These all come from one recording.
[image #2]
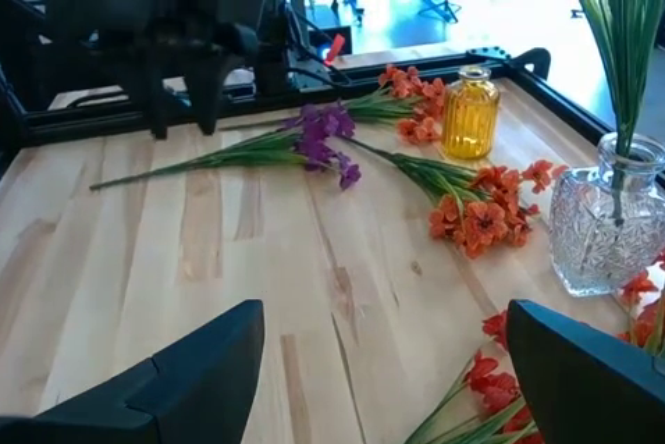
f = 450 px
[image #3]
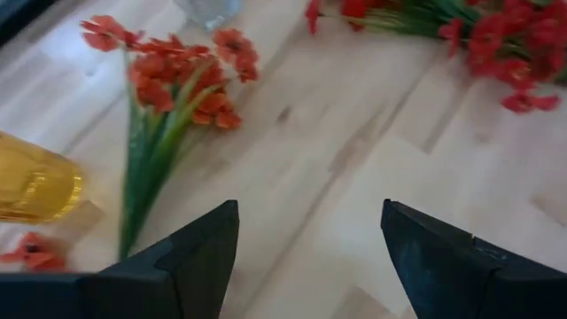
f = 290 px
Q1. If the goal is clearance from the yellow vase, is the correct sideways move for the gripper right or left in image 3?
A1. right

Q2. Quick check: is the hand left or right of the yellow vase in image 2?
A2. left

